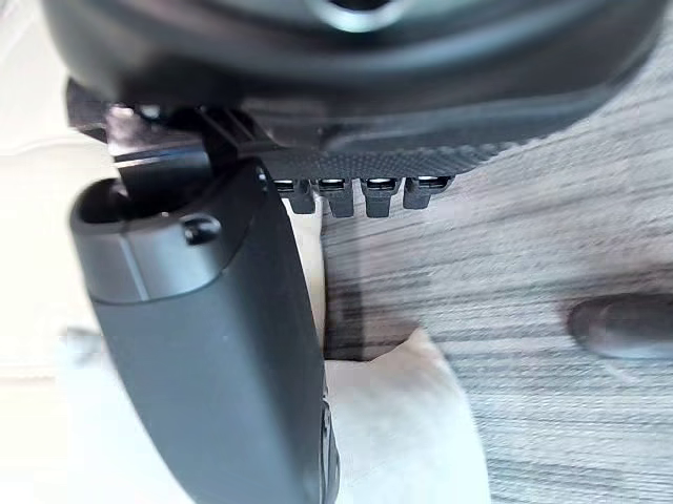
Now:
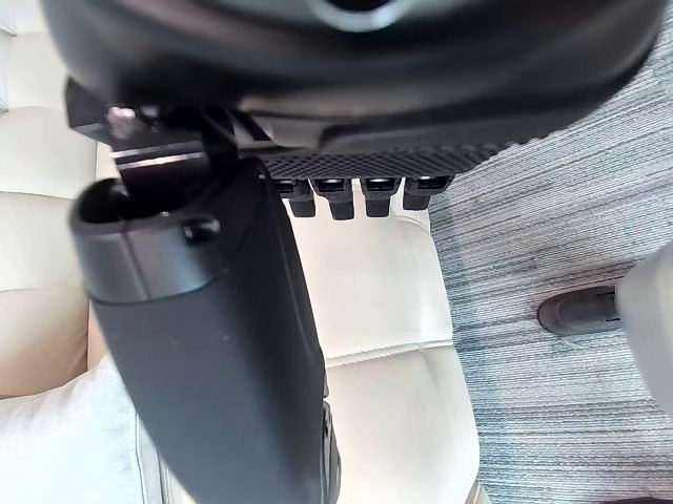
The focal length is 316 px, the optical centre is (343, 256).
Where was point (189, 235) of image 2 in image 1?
on the gripper
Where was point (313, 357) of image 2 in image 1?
on the gripper
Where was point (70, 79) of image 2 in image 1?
on the gripper
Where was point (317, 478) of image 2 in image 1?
on the gripper
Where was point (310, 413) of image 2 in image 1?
on the gripper
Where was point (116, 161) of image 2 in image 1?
on the gripper
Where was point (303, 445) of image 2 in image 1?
on the gripper
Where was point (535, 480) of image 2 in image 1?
out of view
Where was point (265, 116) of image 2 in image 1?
on the gripper
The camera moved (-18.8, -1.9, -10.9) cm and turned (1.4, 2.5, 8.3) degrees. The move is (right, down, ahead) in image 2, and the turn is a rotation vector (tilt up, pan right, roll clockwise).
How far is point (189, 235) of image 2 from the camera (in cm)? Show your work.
Match in image 1: it moves with the camera, so can't triangulate
Estimated depth ~ 4.4 cm
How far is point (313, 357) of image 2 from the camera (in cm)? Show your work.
Match in image 1: it moves with the camera, so can't triangulate
Estimated depth ~ 7.3 cm
